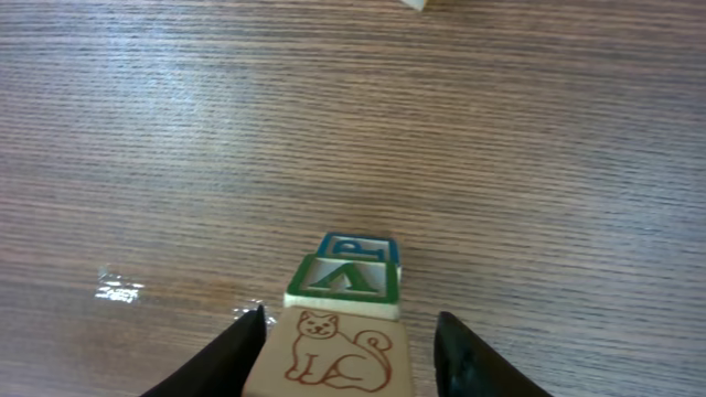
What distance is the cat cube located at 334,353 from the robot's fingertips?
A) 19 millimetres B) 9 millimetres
A) 19 millimetres
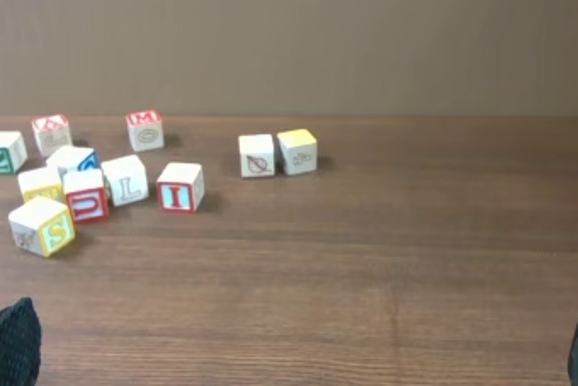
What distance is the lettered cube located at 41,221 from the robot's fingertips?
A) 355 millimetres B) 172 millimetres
A) 355 millimetres
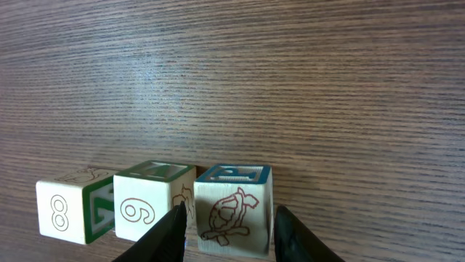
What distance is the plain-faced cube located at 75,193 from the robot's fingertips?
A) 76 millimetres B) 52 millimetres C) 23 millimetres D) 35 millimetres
A) 76 millimetres
